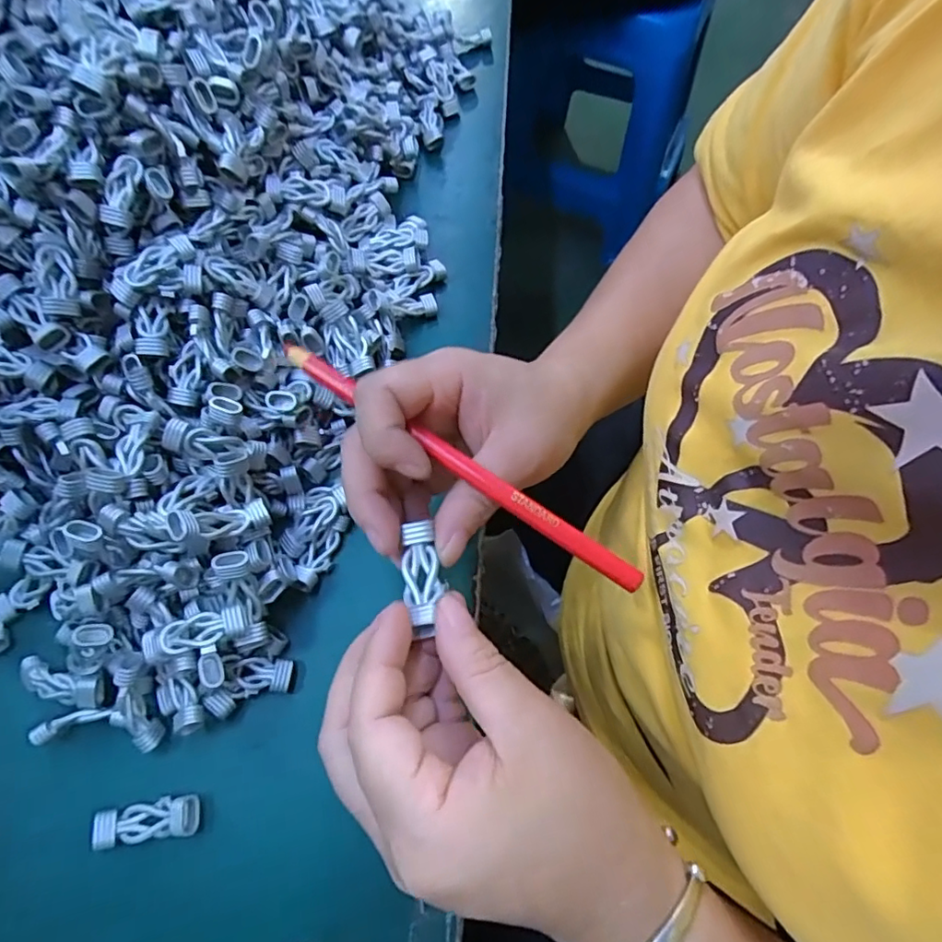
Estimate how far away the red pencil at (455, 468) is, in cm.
22.0
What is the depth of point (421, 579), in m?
0.207
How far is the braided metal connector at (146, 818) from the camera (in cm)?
24.5
